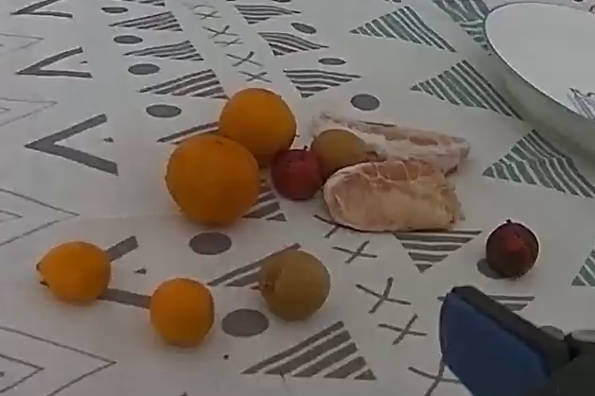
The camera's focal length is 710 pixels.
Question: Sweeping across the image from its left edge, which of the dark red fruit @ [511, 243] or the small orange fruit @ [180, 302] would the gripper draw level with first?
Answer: The small orange fruit

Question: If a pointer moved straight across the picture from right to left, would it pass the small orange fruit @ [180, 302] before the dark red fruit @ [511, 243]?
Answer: No

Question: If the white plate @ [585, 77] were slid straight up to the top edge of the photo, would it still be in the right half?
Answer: Yes

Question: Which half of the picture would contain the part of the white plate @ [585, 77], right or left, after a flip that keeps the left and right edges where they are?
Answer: Right

